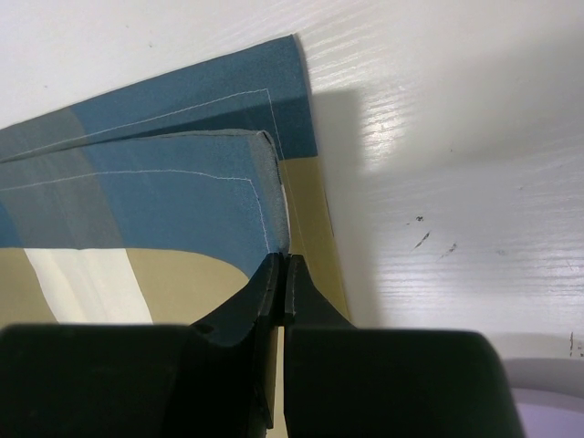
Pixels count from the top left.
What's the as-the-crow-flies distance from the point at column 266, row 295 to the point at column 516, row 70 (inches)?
About 5.2 in apart.
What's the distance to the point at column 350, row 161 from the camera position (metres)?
Roughly 0.181 m.
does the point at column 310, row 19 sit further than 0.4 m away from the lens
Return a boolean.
False
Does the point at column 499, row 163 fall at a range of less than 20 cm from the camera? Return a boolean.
True
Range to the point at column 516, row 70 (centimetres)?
14.2 cm, roughly.
